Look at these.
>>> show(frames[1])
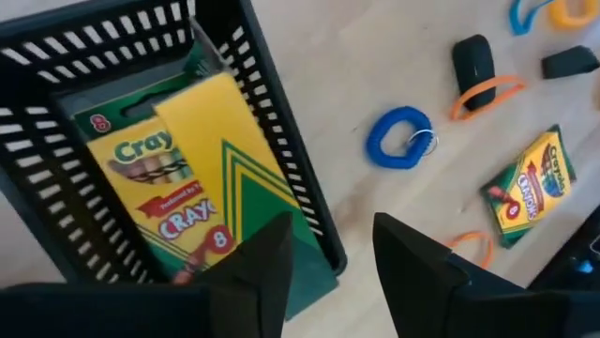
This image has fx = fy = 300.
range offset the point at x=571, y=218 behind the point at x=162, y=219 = 18.0cm.
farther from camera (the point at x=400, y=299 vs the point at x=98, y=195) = The point at x=98, y=195.
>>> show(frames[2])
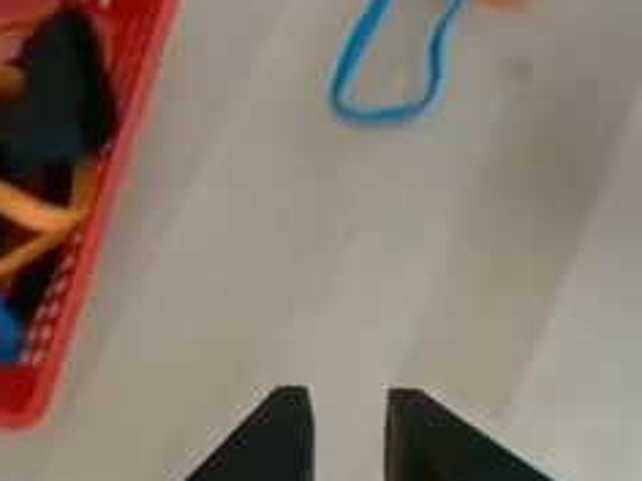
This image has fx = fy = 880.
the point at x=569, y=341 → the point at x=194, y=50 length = 17.6cm.
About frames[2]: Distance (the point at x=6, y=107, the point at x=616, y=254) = 23.3cm.
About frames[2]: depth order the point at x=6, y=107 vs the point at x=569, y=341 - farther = The point at x=569, y=341.
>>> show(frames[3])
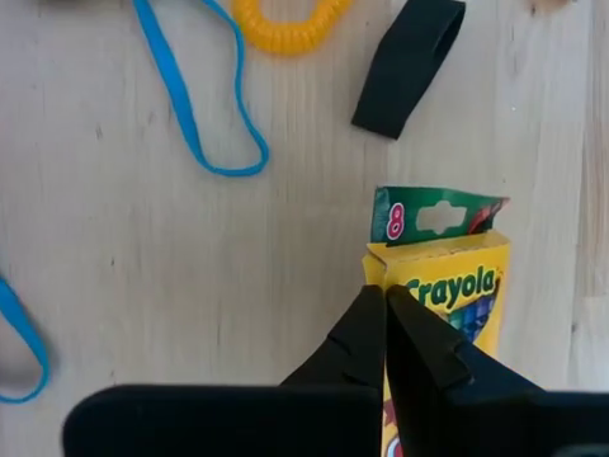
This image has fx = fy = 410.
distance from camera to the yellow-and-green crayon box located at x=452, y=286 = 11.9cm.
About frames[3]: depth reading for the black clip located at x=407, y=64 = 14.5cm.
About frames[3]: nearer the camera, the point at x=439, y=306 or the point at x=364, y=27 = The point at x=439, y=306.
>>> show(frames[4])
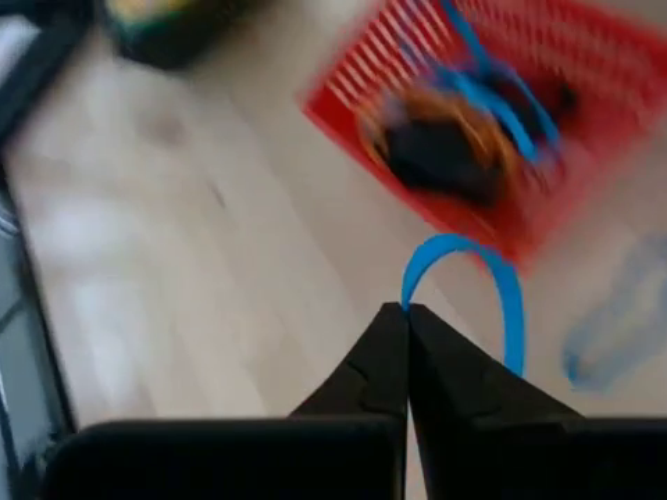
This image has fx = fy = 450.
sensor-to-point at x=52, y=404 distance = 42.4cm.
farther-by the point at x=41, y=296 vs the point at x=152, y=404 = 11.0cm.
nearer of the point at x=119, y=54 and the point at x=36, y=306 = The point at x=119, y=54.
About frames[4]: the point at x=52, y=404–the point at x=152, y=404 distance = 13.2cm.
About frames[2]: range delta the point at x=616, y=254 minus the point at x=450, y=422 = 25.6cm.
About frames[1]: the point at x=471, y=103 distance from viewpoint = 24.7cm.
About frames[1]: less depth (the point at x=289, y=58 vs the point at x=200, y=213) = The point at x=200, y=213.
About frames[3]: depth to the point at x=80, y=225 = 15.1cm.
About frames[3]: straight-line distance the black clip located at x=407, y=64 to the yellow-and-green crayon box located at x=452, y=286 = 8.1cm.
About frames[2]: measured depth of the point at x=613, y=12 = 37.0cm.
